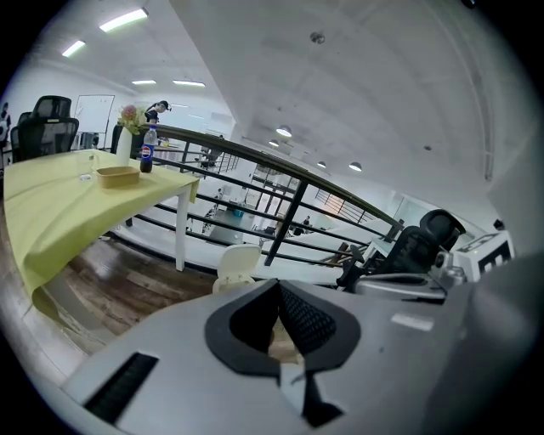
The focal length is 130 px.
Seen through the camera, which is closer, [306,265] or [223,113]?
[306,265]

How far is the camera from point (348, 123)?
3.28 meters

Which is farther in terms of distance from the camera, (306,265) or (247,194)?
(247,194)

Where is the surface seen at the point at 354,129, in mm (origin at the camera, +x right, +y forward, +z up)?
(2700, 3408, 2929)

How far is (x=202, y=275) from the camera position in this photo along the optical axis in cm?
92.1

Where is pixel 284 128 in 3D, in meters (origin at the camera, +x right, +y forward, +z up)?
(0.327, 3.505, 2.717)

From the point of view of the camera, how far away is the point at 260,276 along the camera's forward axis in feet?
3.49

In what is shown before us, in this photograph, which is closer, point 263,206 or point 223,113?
point 223,113

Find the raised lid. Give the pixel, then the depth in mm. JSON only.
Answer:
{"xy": [235, 259], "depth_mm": 526}

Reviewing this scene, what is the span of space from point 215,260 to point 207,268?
0.10m

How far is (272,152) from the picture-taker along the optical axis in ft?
22.34

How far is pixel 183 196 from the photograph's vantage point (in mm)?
652

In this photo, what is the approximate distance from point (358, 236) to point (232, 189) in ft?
21.43

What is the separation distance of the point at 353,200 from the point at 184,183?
1.22m

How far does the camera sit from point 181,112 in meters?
3.45

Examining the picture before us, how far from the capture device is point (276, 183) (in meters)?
7.34

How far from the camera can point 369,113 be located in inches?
97.89

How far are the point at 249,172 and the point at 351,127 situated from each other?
17.770ft
